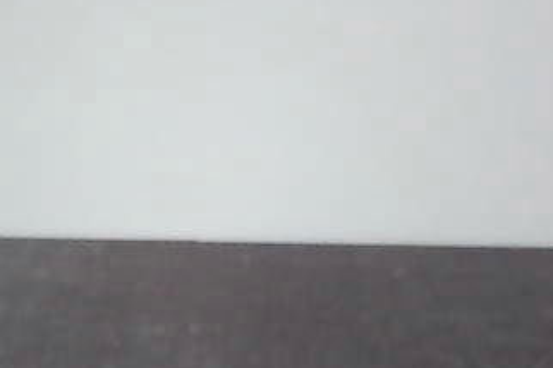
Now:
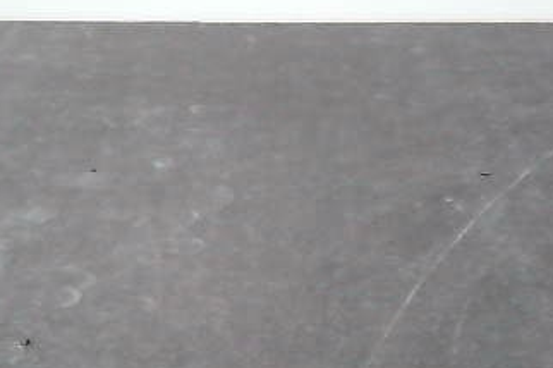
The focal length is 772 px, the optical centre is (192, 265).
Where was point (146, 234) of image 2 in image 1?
out of view
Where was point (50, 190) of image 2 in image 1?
out of view
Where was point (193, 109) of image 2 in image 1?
[191, 328]
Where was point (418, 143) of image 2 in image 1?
[402, 367]
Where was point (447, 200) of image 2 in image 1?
out of view
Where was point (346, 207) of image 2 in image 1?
out of view
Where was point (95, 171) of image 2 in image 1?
out of view
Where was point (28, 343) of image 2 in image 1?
out of view
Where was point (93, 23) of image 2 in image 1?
[101, 241]
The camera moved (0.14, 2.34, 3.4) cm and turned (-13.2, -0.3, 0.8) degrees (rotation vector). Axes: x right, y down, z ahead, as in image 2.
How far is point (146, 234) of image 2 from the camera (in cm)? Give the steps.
Match in image 1: out of view, so can't triangulate
Estimated depth: about 40.1 cm
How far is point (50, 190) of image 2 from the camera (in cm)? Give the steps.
Match in image 1: out of view, so can't triangulate
Estimated depth: about 44.0 cm
